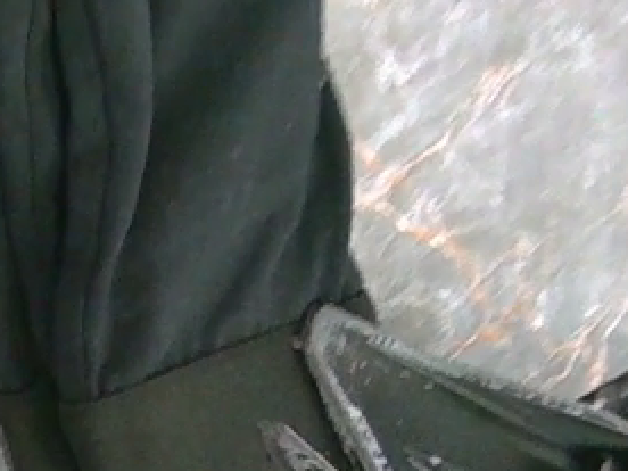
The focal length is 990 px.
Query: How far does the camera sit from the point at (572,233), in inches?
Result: 14.5
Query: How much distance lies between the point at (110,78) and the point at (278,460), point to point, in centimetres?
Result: 9.7
